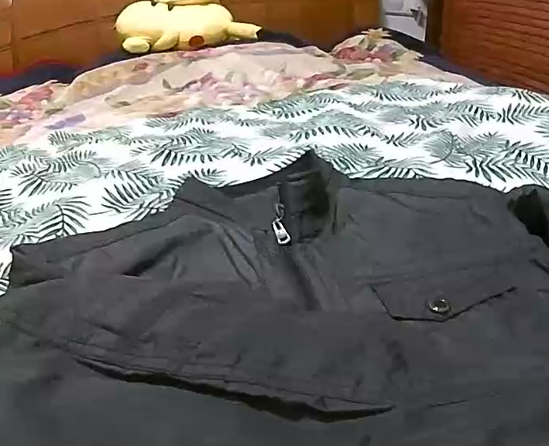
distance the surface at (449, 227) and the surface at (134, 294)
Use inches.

10.8

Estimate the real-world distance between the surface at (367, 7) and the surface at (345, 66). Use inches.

24.1

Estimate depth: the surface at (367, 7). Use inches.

69.8

